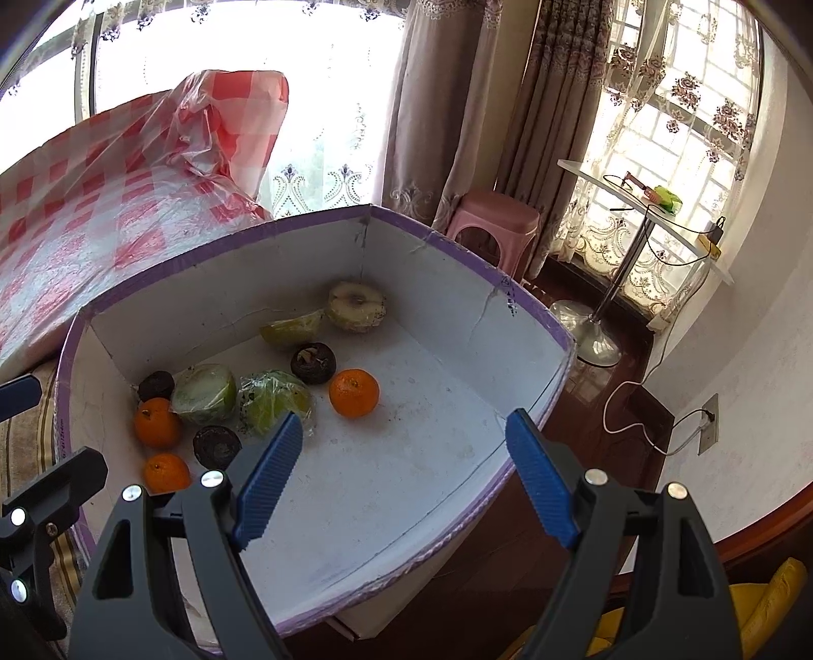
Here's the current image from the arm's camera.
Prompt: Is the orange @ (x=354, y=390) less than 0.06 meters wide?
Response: Yes.

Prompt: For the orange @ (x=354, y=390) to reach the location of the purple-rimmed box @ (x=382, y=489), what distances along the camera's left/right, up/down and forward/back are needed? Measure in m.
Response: Right: 0.023 meters, down: 0.073 meters and back: 0.025 meters.

